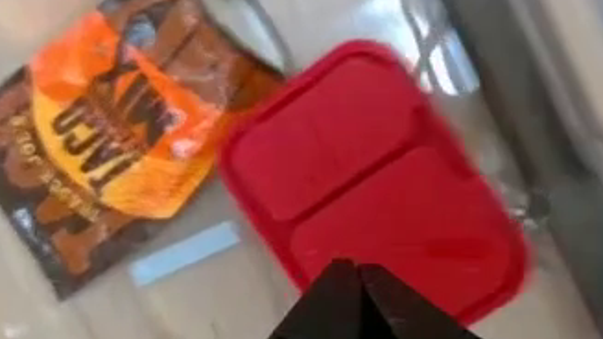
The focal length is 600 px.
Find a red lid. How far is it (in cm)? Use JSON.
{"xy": [358, 185], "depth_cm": 12.6}
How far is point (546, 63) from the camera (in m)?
0.185
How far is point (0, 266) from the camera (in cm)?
23.5
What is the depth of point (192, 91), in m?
0.189
